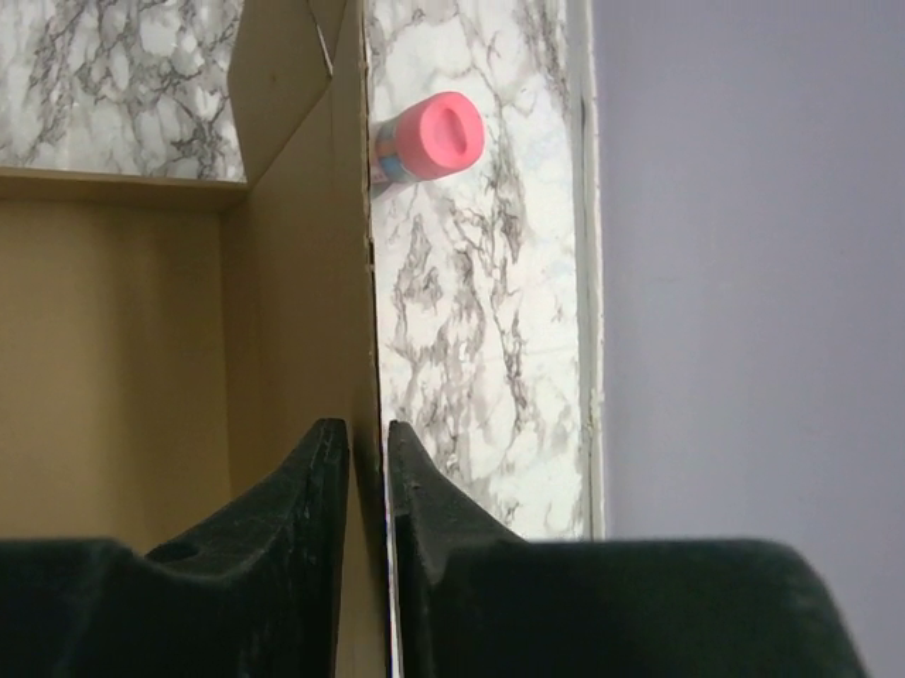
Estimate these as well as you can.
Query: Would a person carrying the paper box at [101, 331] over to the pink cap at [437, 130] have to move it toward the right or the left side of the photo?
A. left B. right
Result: B
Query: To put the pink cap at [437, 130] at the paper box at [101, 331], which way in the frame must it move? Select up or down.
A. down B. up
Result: A
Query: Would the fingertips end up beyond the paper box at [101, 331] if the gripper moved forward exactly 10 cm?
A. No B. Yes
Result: A
